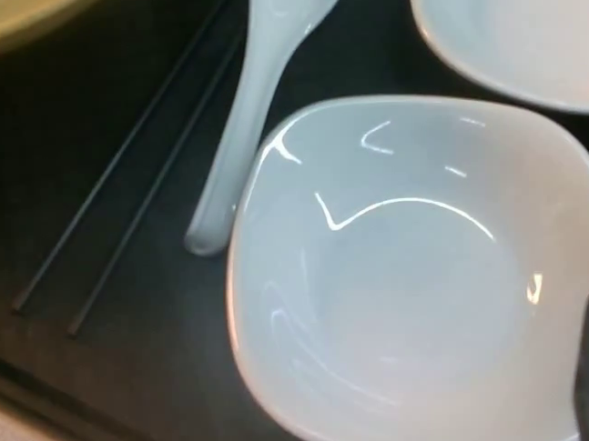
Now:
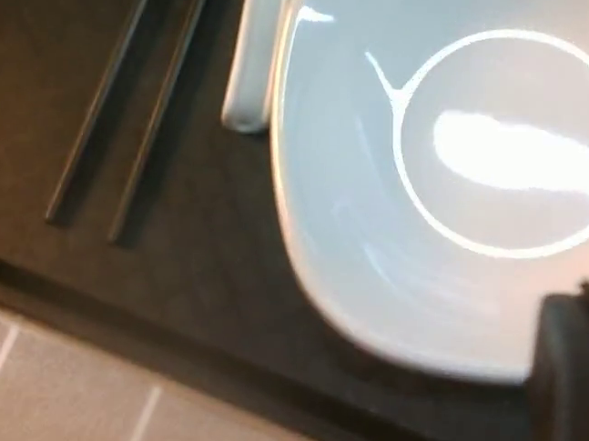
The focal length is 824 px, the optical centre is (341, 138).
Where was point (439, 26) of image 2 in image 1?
[372, 188]
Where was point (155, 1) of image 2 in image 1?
[140, 140]
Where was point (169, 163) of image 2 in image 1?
[131, 273]
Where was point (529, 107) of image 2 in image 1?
[436, 261]
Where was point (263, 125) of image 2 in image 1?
[218, 248]
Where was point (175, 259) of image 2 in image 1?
[123, 356]
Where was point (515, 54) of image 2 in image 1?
[429, 218]
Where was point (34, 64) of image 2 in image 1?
[25, 176]
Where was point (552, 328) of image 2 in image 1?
on the gripper
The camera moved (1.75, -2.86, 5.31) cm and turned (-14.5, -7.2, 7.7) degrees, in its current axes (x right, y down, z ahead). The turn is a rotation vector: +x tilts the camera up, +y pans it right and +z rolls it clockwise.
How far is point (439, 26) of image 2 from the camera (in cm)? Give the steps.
In image 1: (372, 188)
Lens distortion: small
Corrected for the turn = (372, 188) rotated by (14.5, 7.2, -7.7) degrees = (471, -35)
Shift in y = -35 − 26 = -61 px
Pixels from centre = -35 − 138 = -173 px
Depth = (focal length × move down − pixels from centre × move ahead) ÷ shift = (824 × (-2.86) − (-173) × 5.31) ÷ (-61) = (-2356.64 − (-918.63)) ÷ (-61) = -1438.01 ÷ (-61) = 23.6 cm
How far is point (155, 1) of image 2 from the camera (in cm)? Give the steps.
In image 1: (140, 140)
Lens distortion: small
Corrected for the turn = (140, 140) rotated by (14.5, 7.2, -7.7) degrees = (231, -50)
Shift in x = 231 − 155 = 76 px
Pixels from centre = 231 − 341 = -110 px
Depth = (focal length × move right − pixels from centre × move ahead) ÷ shift = (824 × 1.75 − (-110) × 5.31) ÷ 76 = (1442 − (-584.1)) ÷ 76 = 2026.1 ÷ 76 = 26.7 cm
